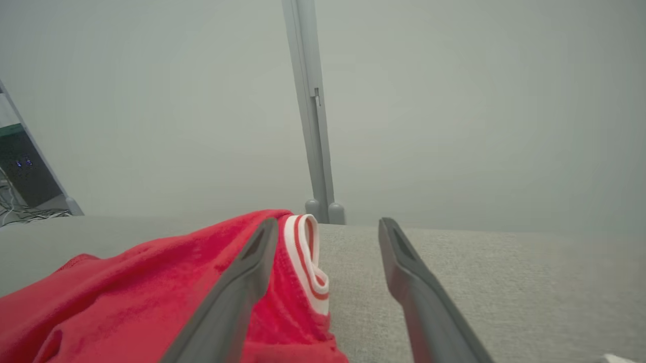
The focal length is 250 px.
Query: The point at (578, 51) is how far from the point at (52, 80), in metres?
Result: 1.263
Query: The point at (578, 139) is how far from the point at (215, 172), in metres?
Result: 0.798
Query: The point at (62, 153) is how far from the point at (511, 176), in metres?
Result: 1.337
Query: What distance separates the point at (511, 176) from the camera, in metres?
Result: 0.482
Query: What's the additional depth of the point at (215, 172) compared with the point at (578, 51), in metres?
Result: 0.321
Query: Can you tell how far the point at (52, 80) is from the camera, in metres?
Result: 0.733
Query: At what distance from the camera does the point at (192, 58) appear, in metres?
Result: 0.593
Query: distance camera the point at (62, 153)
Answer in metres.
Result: 0.854
